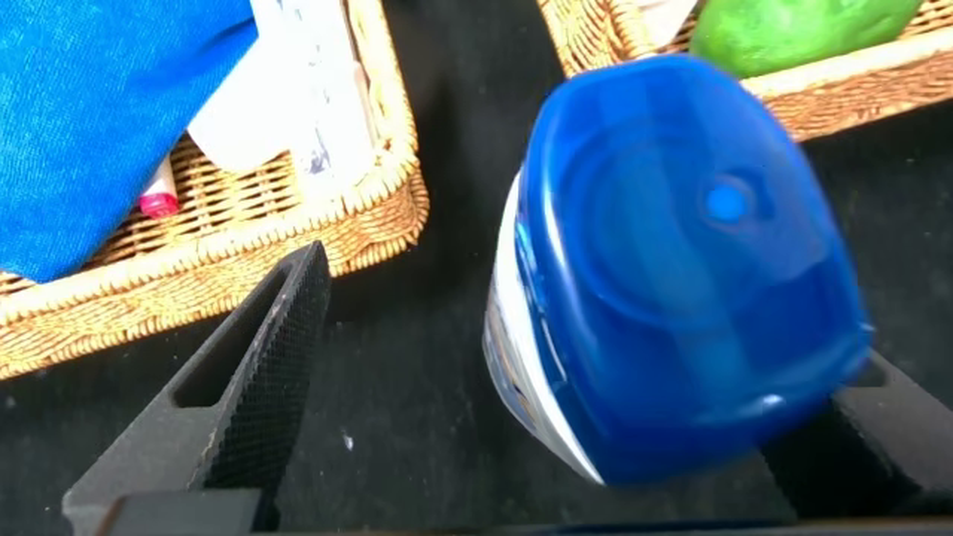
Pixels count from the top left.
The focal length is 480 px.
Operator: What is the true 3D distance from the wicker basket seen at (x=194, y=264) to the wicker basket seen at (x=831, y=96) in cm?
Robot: 23.8 centimetres
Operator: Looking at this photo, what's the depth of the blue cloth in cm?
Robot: 17.8 centimetres
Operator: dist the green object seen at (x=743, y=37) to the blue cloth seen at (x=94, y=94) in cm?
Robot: 24.9 centimetres
